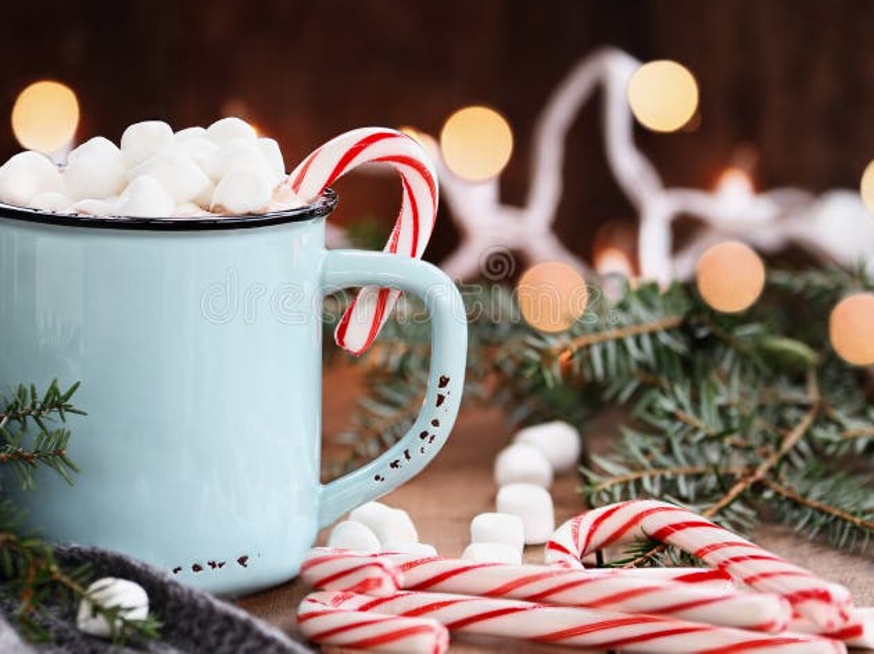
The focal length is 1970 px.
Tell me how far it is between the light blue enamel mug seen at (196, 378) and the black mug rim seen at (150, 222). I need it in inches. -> 1.5
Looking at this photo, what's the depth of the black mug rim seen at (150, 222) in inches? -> 17.6
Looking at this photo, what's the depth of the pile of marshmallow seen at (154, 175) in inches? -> 18.1
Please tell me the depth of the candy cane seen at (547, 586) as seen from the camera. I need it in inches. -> 18.2
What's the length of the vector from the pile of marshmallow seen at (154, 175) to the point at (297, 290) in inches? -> 1.7
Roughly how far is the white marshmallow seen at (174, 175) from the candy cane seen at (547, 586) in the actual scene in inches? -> 5.1
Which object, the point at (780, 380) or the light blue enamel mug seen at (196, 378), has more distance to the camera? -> point at (780, 380)
